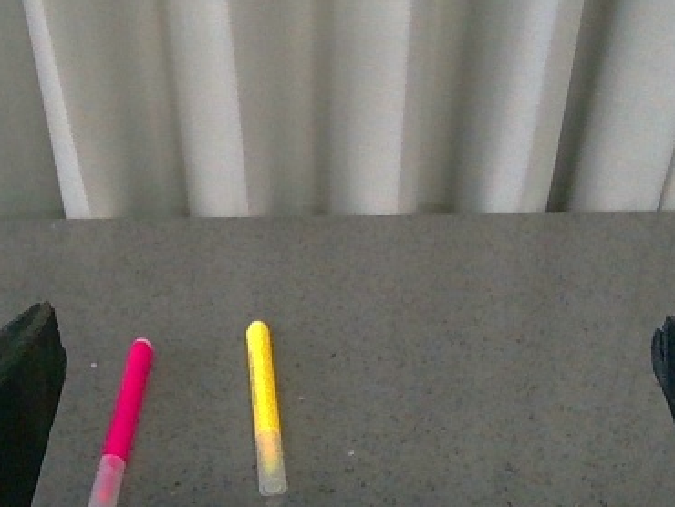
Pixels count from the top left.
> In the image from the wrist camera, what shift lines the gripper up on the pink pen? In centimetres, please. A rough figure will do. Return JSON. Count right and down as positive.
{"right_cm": -11, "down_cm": 29}
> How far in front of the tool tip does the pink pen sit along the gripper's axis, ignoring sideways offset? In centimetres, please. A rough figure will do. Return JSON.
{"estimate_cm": 20}
